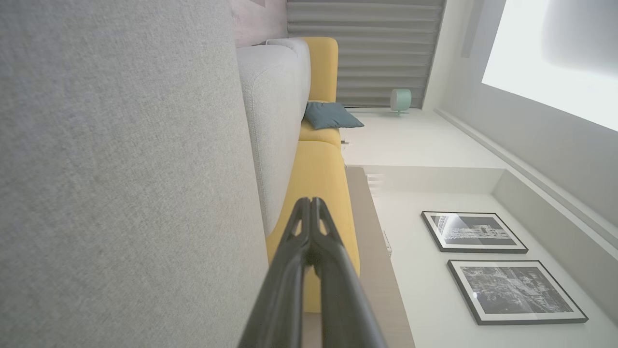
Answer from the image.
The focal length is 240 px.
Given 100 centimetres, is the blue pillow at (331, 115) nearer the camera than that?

no

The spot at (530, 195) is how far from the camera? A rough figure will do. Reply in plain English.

The camera sees the spot at (530, 195) at a depth of 179 centimetres.

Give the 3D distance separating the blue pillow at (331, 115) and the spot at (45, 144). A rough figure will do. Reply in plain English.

Measured in 3D, the distance from the blue pillow at (331, 115) to the spot at (45, 144) is 198 centimetres.

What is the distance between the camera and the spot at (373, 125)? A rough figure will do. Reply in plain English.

The z-distance from the camera to the spot at (373, 125) is 306 centimetres.

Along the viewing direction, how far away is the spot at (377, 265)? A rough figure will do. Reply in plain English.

The camera sees the spot at (377, 265) at a depth of 120 centimetres.

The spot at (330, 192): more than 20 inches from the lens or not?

yes

